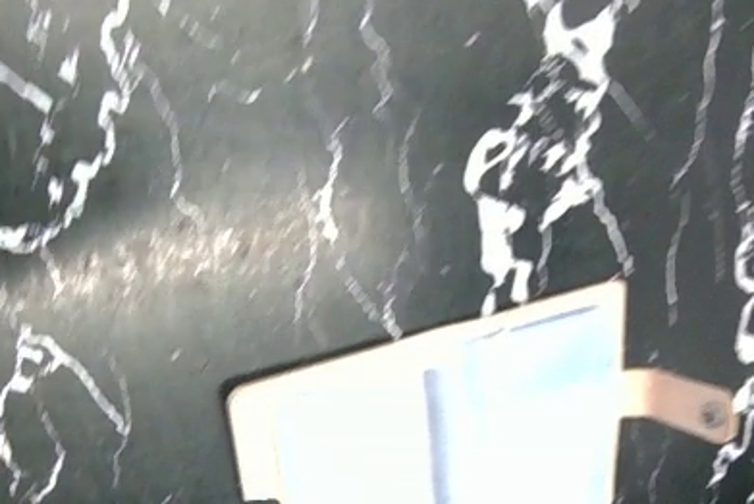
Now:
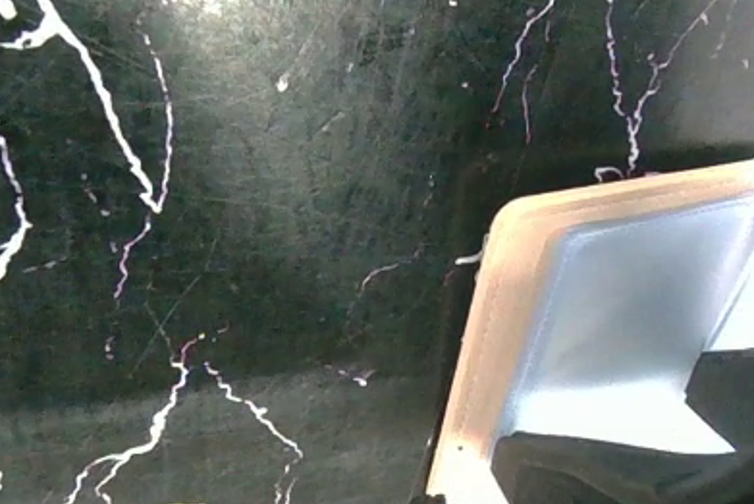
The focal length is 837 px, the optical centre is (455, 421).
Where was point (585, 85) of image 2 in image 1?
[342, 311]
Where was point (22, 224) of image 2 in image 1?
[60, 454]
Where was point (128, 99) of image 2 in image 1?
[100, 381]
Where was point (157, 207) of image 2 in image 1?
[126, 430]
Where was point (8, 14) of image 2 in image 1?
[39, 358]
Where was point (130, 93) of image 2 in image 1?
[101, 378]
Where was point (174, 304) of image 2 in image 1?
[147, 481]
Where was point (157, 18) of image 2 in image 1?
[106, 341]
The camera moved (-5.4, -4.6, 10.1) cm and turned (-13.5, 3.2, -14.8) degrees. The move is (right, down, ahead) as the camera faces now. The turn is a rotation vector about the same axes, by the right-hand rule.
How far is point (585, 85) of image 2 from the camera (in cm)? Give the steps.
Match in image 1: (342, 311)
Lens distortion: small
Corrected for the turn = (342, 311) rotated by (13.5, -3.2, 14.8) degrees = (346, 66)
Parallax in x = 346 − 585 = -239 px
Pixels from centre = 346 − 455 = -109 px
Depth = (focal length × move right − pixels from centre × move ahead) / parallax = (837 × (-5.4) − (-109) × 10.1) / (-239) = (-4519.8 − (-1100.9)) / (-239) = -3418.9 / (-239) = 14.3 cm
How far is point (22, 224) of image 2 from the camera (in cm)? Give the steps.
Match in image 1: (60, 454)
Lens distortion: small
Corrected for the turn = (60, 454) rotated by (13.5, -3.2, 14.8) degrees = (18, 139)
Parallax in y = 139 − 224 = -85 px
Pixels from centre = 139 − 421 = -282 px
Depth = (focal length × move down − pixels from centre × move ahead) / parallax = (837 × (-4.6) − (-282) × 10.1) / (-85) = (-3850.2 − (-2848.2)) / (-85) = -1002 / (-85) = 11.8 cm
